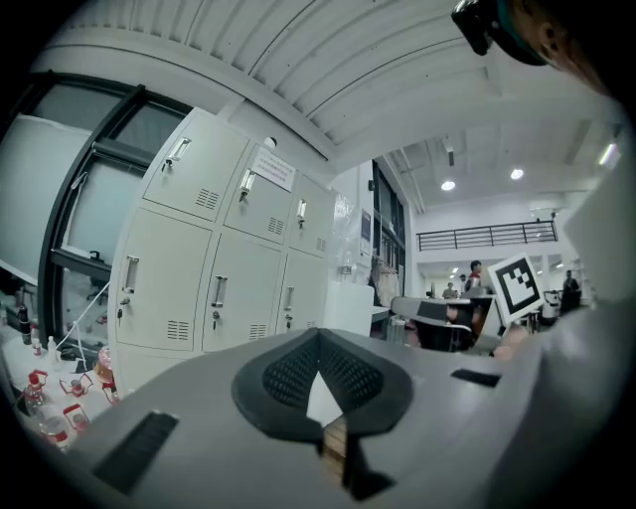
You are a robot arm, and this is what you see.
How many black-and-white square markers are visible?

Just one.

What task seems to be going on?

It's not clear, but someone seems to be using or testing a hand-held gripper in a room with lockers.

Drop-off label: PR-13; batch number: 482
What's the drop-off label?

The drop-off label is PR-13.

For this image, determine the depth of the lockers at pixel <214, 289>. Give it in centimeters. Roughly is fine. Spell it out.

Forty-five centimetres.

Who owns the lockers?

The photo can't show who owns them.

